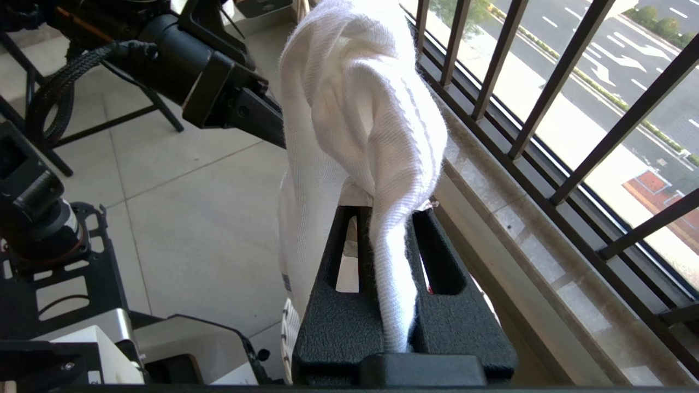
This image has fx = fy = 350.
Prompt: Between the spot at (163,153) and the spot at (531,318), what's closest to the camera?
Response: The spot at (531,318), I think.

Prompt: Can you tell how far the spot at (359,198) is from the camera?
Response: 11.3 cm from the camera.

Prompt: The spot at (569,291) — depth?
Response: The camera is 67.2 cm from the spot at (569,291).

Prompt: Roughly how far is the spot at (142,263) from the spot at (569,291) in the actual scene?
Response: Approximately 111.8 cm.

